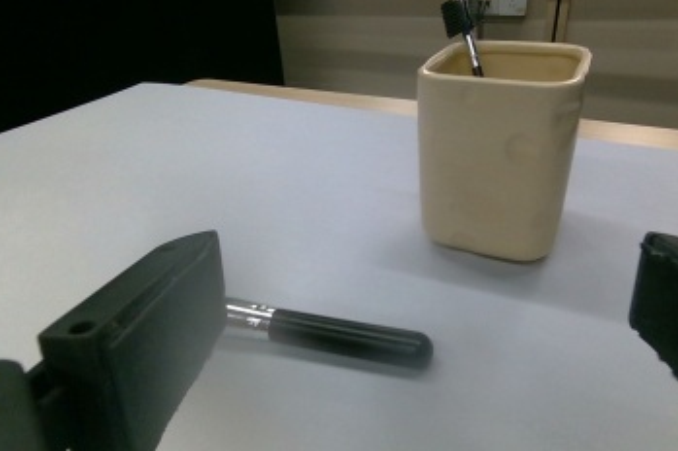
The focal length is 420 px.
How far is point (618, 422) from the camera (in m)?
0.169
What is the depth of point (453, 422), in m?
0.174
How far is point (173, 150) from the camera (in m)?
0.421
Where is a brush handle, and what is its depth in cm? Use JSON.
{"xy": [346, 337], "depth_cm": 19.9}
